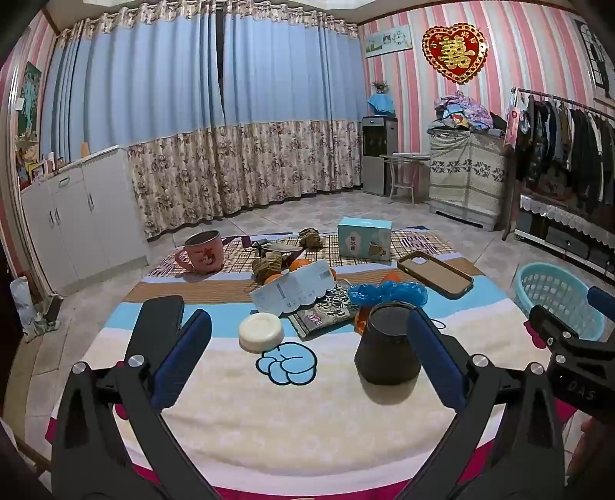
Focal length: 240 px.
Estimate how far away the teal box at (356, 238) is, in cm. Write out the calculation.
True size ~ 10.9 cm
Opposite edges: (337, 237), (390, 241)
Apparent size = sqrt((390 - 337)**2 + (241 - 237)**2) = 53 px
Distance = focal length * true size / apparent size = 240 * 10.9 / 53 = 49.4 cm
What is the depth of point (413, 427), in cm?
15.8
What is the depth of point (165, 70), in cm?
148.7
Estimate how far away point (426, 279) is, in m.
0.372
